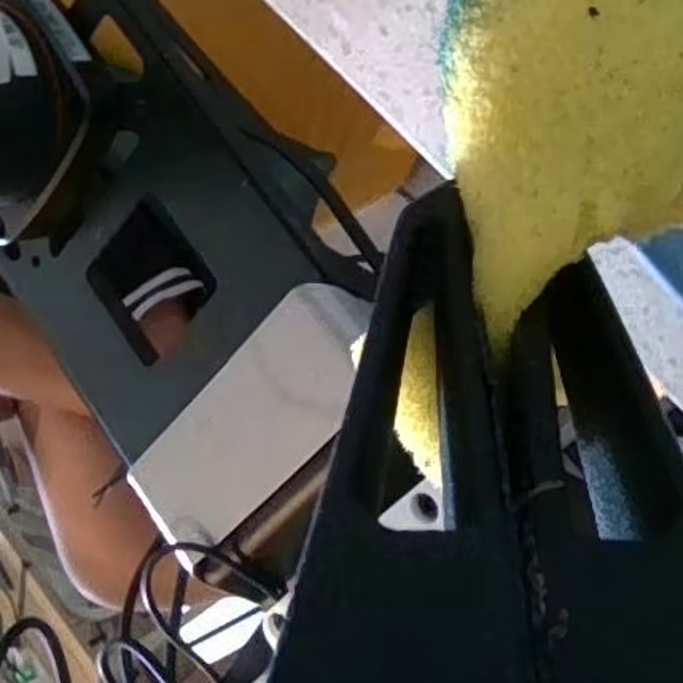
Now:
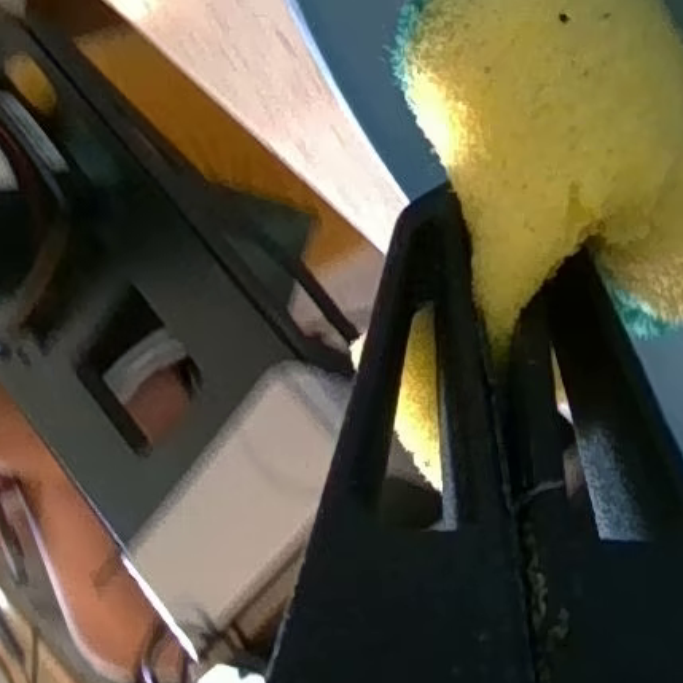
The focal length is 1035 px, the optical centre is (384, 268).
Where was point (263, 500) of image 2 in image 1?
[277, 416]
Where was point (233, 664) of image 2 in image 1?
[230, 587]
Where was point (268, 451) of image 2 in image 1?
[285, 370]
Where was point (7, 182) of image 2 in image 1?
[27, 69]
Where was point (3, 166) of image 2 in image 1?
[25, 54]
